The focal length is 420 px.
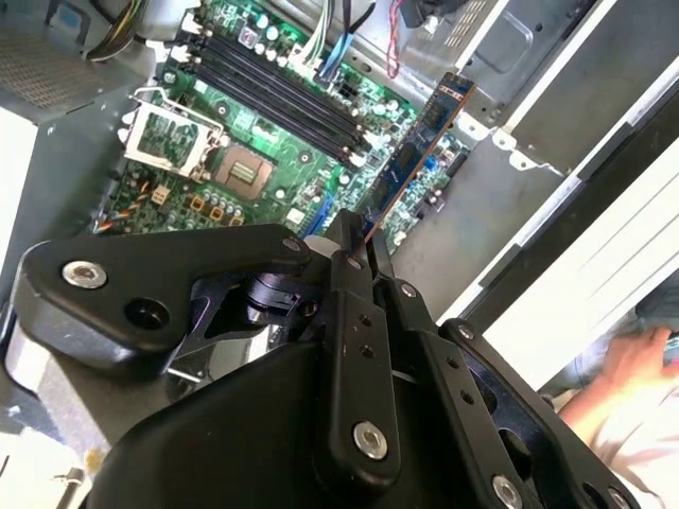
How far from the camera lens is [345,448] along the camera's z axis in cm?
6.0

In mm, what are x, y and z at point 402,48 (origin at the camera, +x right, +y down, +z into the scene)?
(49, -158, 320)

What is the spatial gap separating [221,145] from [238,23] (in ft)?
0.30

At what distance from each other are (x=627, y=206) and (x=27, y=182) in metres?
0.48

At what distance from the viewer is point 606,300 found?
0.47 m

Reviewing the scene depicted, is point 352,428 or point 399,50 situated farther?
point 399,50

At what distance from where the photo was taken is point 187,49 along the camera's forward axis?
0.30 metres

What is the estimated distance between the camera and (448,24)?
0.25 metres

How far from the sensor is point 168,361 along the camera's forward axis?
0.227ft

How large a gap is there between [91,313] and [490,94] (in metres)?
0.36

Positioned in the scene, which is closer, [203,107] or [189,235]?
[189,235]

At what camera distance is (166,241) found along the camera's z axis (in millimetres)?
87

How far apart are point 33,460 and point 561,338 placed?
719 mm

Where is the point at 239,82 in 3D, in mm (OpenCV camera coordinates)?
(-75, -130, 316)

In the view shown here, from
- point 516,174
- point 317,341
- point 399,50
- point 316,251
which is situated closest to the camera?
point 317,341

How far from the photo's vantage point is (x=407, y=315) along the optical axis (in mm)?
111

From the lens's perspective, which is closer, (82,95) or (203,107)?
(82,95)

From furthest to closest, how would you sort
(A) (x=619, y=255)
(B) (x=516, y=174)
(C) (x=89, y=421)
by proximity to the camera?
(A) (x=619, y=255) → (B) (x=516, y=174) → (C) (x=89, y=421)

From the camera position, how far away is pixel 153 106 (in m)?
0.30

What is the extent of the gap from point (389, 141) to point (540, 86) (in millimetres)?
155

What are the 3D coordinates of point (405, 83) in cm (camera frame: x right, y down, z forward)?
(5.4, -13.7, 33.6)

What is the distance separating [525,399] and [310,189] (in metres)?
0.29

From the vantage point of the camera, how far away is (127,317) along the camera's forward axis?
0.07 meters
